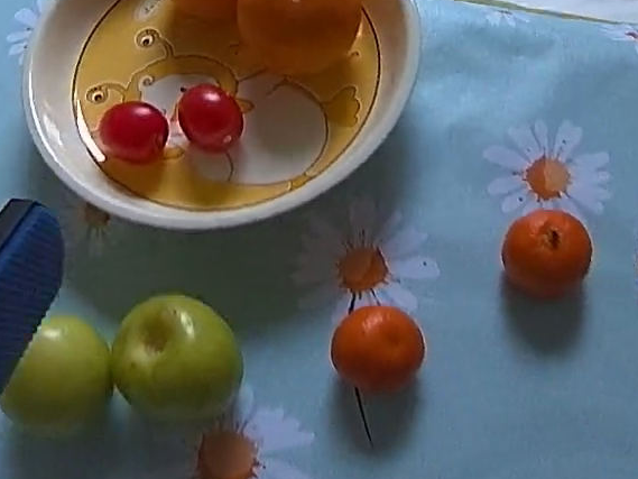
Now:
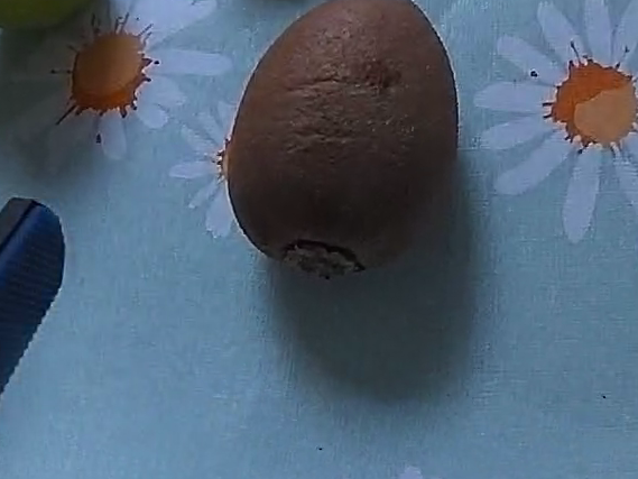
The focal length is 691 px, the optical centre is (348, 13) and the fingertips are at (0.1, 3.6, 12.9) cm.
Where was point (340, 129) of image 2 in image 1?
out of view
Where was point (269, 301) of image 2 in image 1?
out of view
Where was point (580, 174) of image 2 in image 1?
out of view
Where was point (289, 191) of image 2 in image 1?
out of view
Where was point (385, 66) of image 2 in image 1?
out of view
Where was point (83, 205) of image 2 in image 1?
out of view
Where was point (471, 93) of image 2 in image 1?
out of view
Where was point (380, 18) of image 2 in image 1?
out of view
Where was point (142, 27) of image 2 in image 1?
[257, 435]
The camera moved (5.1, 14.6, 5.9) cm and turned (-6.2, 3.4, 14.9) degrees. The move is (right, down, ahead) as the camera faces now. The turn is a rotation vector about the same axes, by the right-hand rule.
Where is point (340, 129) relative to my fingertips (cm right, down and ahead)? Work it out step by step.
In image 1: out of view, so can't triangulate
Depth by eye ≈ 13.2 cm
Right of the camera = (x - centre x) · depth / focal length = (340 - 348) · 13.2 / 691 = -0.2 cm
Down from the camera = (y - centre y) · depth / focal length = (129 - 13) · 13.2 / 691 = 2.2 cm
From the fingertips = (right, down, depth) - fingertips = (-0.2, 2.2, 13.2) - (0.1, 3.6, 12.9) = (-0.3, -1.4, 0.3) cm
Is that point where the fingertips would close? maybe
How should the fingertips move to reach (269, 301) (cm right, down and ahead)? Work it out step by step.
In image 1: out of view, so can't triangulate
Depth by eye ≈ 15.0 cm
Right of the camera ≈ -1.8 cm
Down from the camera ≈ 6.7 cm
From the fingertips = (right, down, depth) - fingertips = (-1.8, 6.7, 15.0) - (0.1, 3.6, 12.9) = (-1.9, 3.1, 2.1) cm
Is that point where the fingertips would close? no
